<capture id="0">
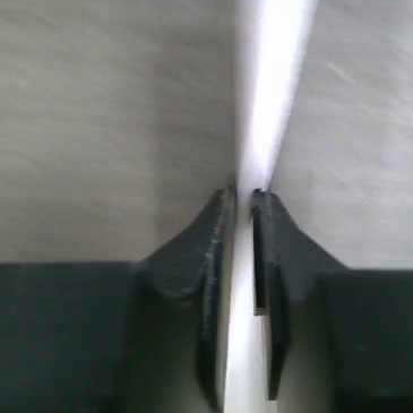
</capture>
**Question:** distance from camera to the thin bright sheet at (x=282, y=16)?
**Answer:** About 134 millimeters.

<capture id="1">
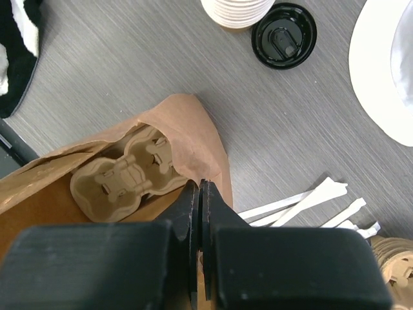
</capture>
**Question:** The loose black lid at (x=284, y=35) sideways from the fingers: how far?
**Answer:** Right by 114 millimeters.

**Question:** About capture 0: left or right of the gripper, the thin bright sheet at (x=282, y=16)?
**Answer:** Right.

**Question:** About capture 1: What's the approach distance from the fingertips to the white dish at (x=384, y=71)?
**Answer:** About 232 millimeters.

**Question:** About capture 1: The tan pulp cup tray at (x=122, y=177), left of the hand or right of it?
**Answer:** Left.

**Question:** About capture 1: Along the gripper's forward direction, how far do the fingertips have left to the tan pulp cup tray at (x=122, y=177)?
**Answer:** About 145 millimeters.

